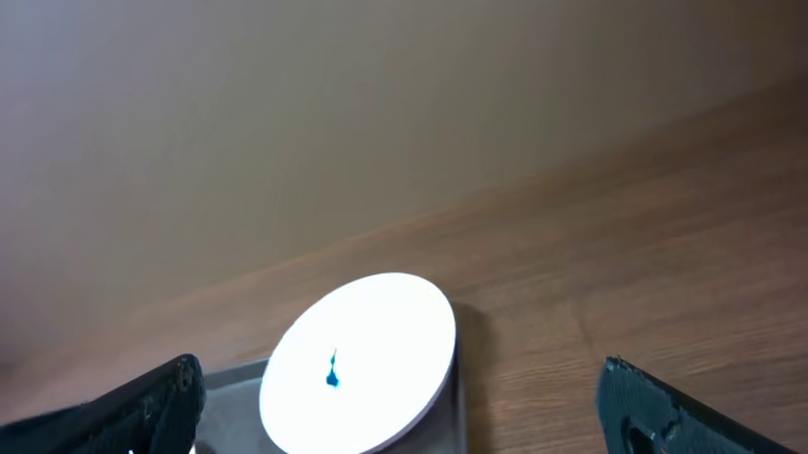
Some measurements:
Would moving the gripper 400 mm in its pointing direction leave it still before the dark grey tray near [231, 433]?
No.
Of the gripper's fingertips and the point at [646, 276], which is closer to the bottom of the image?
The gripper's fingertips.
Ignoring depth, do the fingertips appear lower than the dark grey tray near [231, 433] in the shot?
No.
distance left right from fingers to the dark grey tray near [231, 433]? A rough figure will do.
16 cm left.
